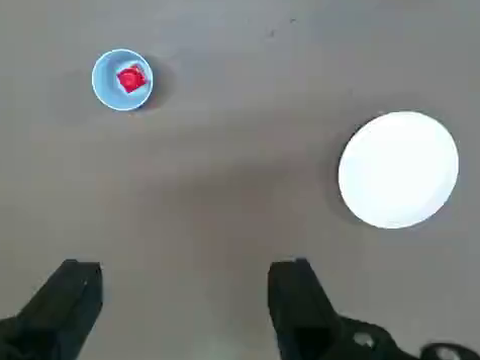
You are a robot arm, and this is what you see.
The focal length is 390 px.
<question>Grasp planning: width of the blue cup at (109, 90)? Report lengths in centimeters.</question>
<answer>Roughly 7.9 cm.</answer>
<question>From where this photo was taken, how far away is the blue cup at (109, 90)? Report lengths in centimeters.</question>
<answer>That's 52.8 cm.</answer>
